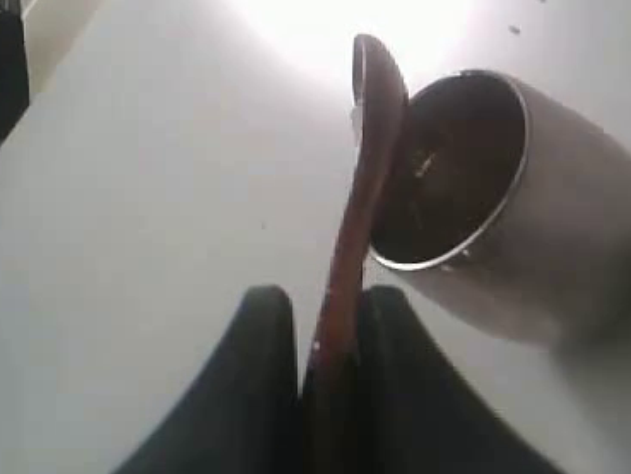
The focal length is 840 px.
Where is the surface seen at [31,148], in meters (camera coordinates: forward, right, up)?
(0.868, -0.294, 0.092)

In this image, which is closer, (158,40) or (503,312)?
(503,312)

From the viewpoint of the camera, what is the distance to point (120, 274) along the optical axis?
1.849 feet

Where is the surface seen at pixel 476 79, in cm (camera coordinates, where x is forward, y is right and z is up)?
(24.6, 4.7, 4.6)

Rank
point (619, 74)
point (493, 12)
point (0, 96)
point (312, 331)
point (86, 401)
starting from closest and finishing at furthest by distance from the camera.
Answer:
point (312, 331), point (619, 74), point (493, 12), point (86, 401), point (0, 96)

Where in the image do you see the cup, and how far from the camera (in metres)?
(508, 201), 0.220 metres

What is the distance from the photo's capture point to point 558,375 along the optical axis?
0.278 meters

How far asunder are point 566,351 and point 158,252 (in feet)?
1.033

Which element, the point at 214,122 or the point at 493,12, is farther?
the point at 214,122

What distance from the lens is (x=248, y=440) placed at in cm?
8.3

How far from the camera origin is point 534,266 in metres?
0.234

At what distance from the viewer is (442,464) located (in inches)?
3.02

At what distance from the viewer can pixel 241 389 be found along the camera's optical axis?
0.092 m

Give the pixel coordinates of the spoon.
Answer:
[368, 154]

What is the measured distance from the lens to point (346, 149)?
423 millimetres

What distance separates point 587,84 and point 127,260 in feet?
1.131

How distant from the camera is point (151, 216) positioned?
56.8 cm

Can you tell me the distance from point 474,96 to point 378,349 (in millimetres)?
167

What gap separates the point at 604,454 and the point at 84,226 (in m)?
0.480
